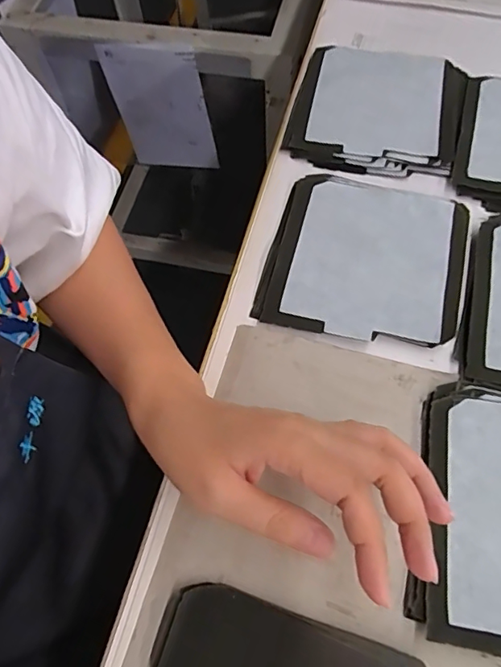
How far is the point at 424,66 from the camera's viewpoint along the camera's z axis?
0.458 meters

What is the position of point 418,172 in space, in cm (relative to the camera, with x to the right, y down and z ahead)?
(13.5, -12.9, 41.5)

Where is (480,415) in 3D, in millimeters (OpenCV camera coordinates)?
(139, 50, 309)

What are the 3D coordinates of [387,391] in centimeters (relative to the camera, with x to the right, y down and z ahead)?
(8.9, 3.8, 32.8)

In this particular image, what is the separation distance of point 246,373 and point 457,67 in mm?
352

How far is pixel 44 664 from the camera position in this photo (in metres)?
0.365

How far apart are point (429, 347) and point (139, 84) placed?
618mm

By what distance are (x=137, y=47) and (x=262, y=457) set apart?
2.151ft

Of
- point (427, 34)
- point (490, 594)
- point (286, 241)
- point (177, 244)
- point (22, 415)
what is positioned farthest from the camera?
point (177, 244)

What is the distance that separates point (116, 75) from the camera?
74.3cm

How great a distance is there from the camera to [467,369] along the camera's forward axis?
1.074ft

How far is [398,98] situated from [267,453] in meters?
0.345

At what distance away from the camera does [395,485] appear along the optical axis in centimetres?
23.8

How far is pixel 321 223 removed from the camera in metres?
0.385

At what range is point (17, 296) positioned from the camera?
0.962ft

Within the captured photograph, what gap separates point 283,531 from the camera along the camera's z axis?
0.772 ft

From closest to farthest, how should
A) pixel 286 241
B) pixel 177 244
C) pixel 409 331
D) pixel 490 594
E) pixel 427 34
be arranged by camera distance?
pixel 490 594, pixel 409 331, pixel 286 241, pixel 427 34, pixel 177 244

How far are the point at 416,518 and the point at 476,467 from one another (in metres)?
0.083

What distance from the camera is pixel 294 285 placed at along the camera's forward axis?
357 millimetres

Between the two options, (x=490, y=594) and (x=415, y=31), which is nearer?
(x=490, y=594)

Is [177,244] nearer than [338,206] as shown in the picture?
No

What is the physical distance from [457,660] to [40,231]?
1.065ft

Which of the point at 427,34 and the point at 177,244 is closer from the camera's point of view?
the point at 427,34
